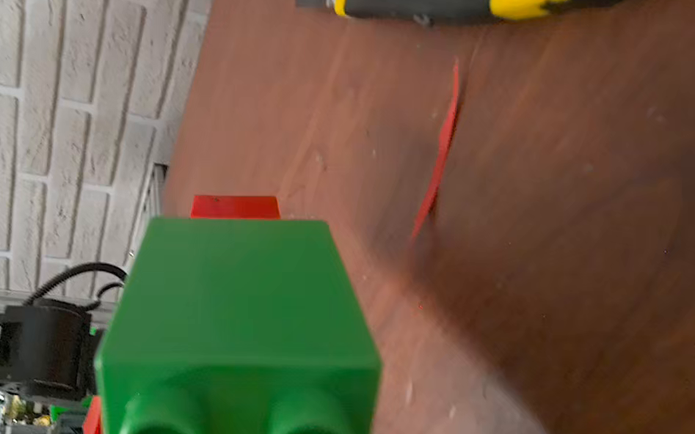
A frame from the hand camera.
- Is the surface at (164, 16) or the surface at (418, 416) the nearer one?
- The surface at (418, 416).
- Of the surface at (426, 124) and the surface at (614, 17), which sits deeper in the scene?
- The surface at (426, 124).
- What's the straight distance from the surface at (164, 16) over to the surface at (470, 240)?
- 21.2 in.
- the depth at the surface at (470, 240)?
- 5.9 in.
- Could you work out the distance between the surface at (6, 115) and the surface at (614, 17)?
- 25.6 in.
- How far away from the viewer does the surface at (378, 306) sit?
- 7.1 in.
